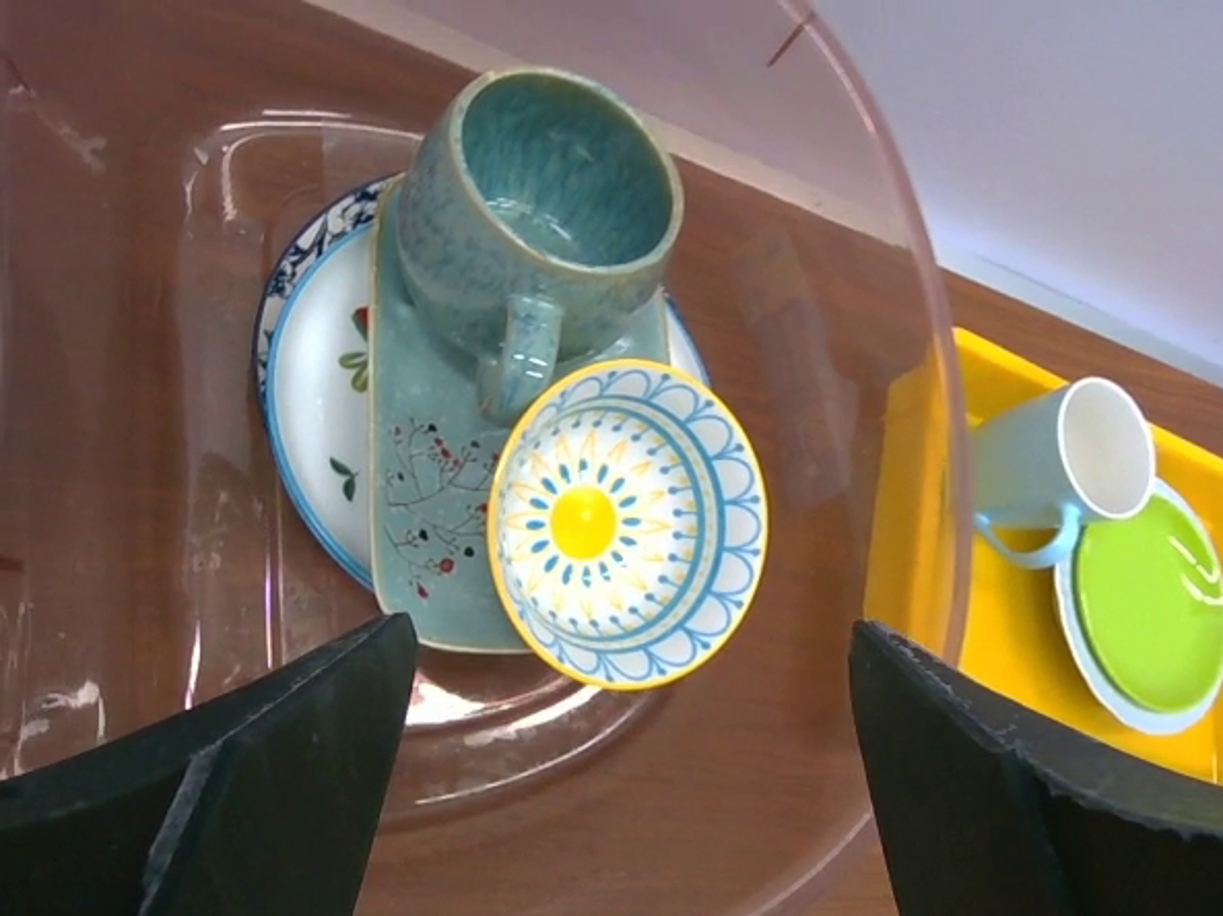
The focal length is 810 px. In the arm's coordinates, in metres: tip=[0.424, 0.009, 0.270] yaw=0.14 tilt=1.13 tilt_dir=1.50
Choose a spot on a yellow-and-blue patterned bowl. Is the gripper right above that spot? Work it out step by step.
Yellow-and-blue patterned bowl: pixel (625, 531)
Going straight down, the gripper lands at: (423, 675)
Error right in the image ≈ 0.069 m
Error up in the image ≈ 0.059 m
Image right, in the arm's axes = (cos(yaw), sin(yaw)) = (cos(0.14), sin(0.14)) = (0.990, 0.140)
Image up, in the arm's axes = (-sin(yaw), cos(yaw)) = (-0.140, 0.990)
Move = error right × image right + error up × image up = 0.069 × (0.990, 0.140) + 0.059 × (-0.140, 0.990) = (0.060, 0.068) m
Goal = tip + move = (0.424, 0.009) + (0.060, 0.068) = (0.484, 0.077) m
Length of the move = √(0.060² + 0.068²) = 0.091 m
Lined up (within 0.02 m)? 0.091 ≥ 0.02, so no
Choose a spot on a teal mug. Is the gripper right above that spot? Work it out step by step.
Teal mug: pixel (539, 201)
Going straight down, the gripper lands at: (423, 675)
Error right in the image ≈ 0.023 m
Error up in the image ≈ 0.205 m
Image right, in the arm's axes = (cos(yaw), sin(yaw)) = (cos(0.14), sin(0.14)) = (0.990, 0.140)
Image up, in the arm's axes = (-sin(yaw), cos(yaw)) = (-0.140, 0.990)
Move = error right × image right + error up × image up = 0.023 × (0.990, 0.140) + 0.205 × (-0.140, 0.990) = (-0.006, 0.206) m
Goal = tip + move = (0.424, 0.009) + (-0.006, 0.206) = (0.418, 0.215) m
Length of the move = √((-0.006)² + 0.206²) = 0.206 m
Lined up (within 0.02 m)? 0.206 ≥ 0.02, so no
